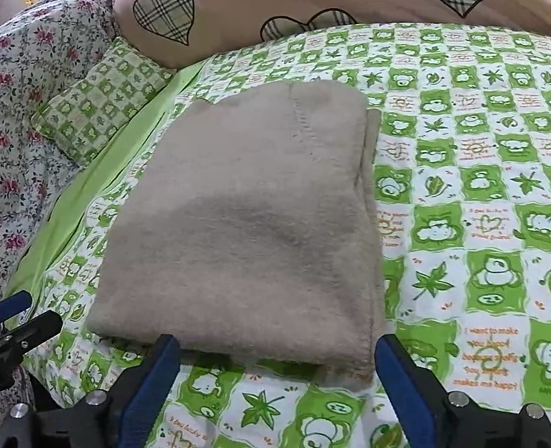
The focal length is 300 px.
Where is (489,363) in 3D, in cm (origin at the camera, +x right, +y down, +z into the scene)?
(11.2, 6.8, 11.2)

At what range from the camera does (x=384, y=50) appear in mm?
401

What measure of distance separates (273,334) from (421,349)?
8.7 cm

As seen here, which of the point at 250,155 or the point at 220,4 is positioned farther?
the point at 220,4

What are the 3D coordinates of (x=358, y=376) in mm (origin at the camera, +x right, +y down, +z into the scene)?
(49, 89, 154)

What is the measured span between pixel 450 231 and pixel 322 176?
100mm

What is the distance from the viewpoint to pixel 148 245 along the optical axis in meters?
0.22

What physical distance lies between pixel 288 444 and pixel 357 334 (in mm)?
79

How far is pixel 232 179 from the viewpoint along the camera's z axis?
8.85 inches

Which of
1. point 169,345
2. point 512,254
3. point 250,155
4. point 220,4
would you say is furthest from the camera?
point 220,4

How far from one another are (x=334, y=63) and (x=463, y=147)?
0.27 metres

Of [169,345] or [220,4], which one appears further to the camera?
[220,4]

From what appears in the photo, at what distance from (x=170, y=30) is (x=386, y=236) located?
2.450 feet

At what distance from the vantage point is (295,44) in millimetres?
508

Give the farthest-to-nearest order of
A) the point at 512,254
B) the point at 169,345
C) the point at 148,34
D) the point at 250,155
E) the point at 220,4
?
1. the point at 148,34
2. the point at 220,4
3. the point at 250,155
4. the point at 512,254
5. the point at 169,345

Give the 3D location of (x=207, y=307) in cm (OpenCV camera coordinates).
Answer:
(-4.3, 5.2, 18.2)

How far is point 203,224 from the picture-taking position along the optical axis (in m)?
0.21

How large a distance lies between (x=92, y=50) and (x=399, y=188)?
86.4 centimetres

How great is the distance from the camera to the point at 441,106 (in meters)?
0.29

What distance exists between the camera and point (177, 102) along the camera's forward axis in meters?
0.56

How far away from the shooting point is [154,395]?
8.1cm

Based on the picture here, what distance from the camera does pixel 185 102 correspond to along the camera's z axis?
54.5 cm

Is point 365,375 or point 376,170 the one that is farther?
point 376,170
